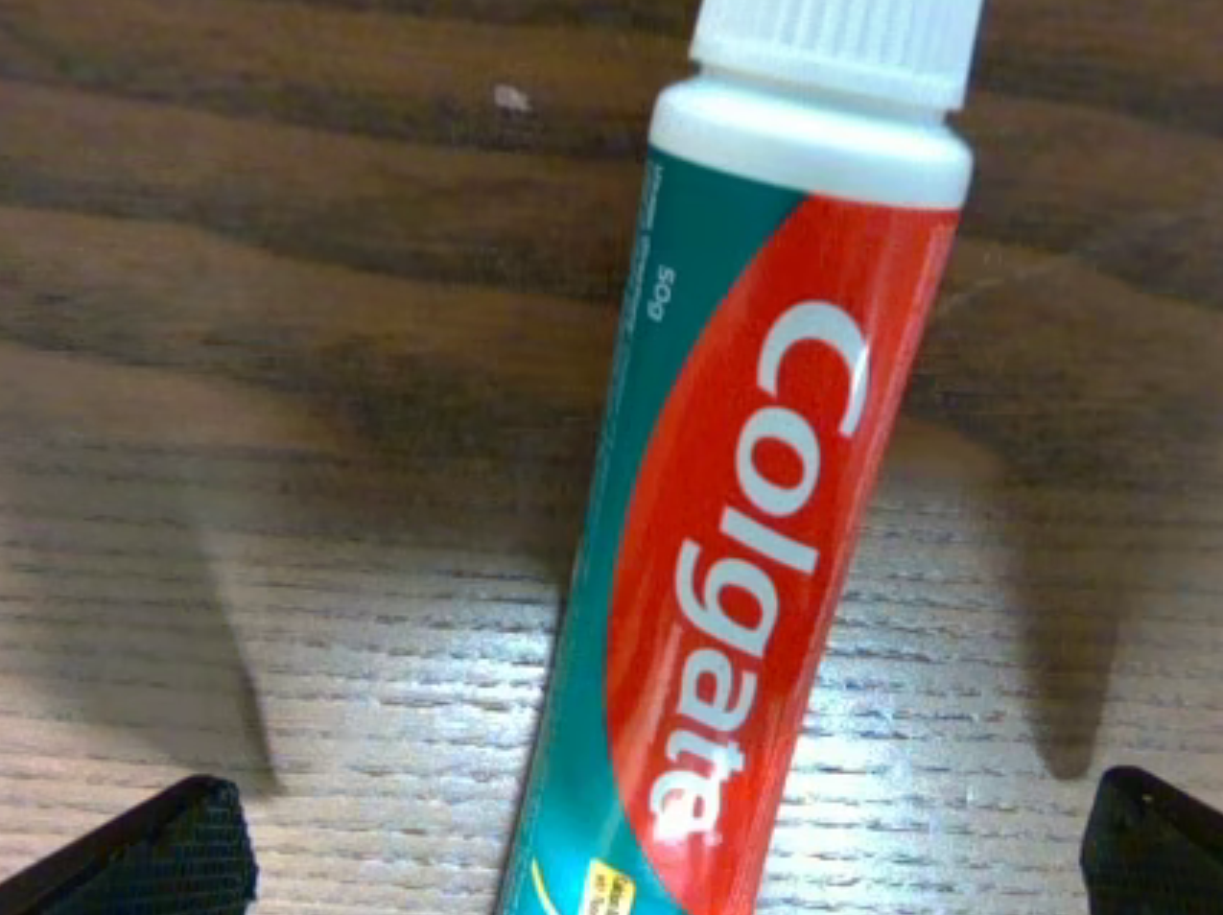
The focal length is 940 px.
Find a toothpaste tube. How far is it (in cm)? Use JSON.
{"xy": [804, 185], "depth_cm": 5.6}
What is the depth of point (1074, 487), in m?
0.086
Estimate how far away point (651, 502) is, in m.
0.067
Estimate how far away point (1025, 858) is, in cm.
10.5
